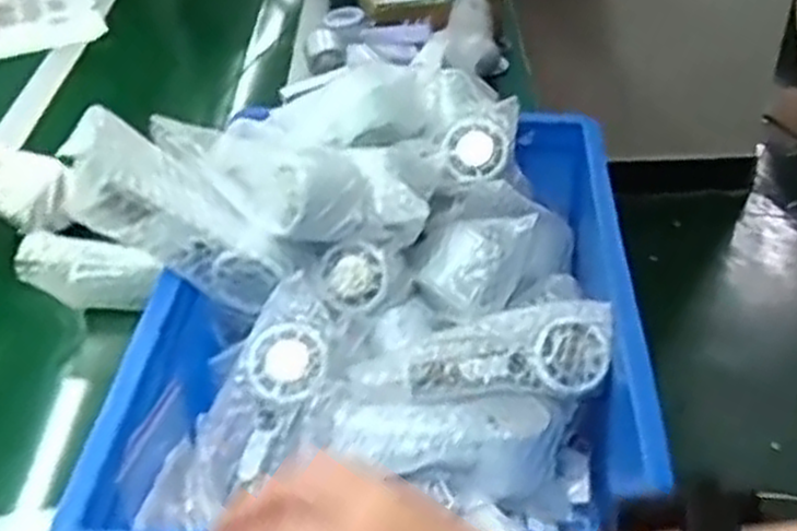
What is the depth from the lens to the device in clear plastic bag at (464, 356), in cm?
63.4
